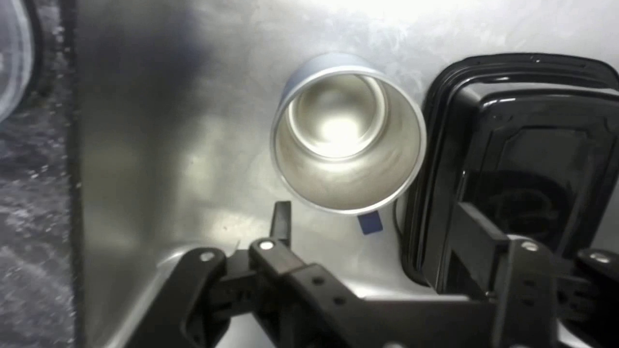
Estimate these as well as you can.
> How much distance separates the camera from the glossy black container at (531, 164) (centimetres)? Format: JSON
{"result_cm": 24.4}
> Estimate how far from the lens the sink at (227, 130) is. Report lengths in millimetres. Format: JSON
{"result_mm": 296}
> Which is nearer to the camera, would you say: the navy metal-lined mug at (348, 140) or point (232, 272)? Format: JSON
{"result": "point (232, 272)"}
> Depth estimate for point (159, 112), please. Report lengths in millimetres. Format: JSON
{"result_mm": 285}
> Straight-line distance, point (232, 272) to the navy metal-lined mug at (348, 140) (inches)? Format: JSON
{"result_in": 7.7}
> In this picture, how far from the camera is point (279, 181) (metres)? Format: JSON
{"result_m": 0.318}
